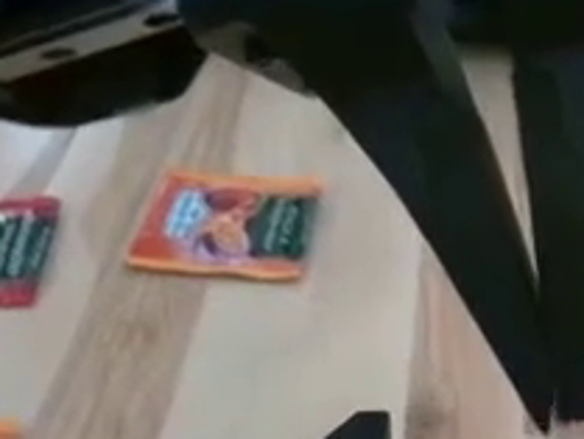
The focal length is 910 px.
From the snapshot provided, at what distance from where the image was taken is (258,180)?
1.452 ft

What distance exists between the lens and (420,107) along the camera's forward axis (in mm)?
134

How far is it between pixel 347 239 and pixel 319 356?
71mm

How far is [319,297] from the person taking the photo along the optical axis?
38.2cm

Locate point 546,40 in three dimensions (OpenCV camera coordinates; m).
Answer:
(0.036, -0.025, 0.126)

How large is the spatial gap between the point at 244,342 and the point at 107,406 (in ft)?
0.186

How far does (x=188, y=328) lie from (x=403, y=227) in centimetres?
10.8

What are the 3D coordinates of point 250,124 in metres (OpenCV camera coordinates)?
(-0.019, -0.048, 0.484)

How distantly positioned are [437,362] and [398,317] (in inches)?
1.14

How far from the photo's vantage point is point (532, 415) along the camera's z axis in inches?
5.28

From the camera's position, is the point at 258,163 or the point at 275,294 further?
the point at 258,163

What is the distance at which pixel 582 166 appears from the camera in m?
0.128

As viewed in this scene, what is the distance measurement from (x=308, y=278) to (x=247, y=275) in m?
0.026

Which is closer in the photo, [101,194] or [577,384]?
[577,384]

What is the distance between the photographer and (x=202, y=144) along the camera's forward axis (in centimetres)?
47.3

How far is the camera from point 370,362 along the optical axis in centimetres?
35.3

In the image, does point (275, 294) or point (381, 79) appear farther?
point (275, 294)

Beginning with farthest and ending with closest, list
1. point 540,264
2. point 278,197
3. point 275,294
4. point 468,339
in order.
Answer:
point 278,197 > point 275,294 > point 468,339 > point 540,264

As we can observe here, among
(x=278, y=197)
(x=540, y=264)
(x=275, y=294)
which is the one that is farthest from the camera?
(x=278, y=197)

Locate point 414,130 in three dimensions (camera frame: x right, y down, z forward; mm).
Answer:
(18, -13, 134)

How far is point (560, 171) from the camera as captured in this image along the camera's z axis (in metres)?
0.128

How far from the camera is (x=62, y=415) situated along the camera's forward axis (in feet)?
1.130

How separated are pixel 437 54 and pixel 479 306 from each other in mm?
39
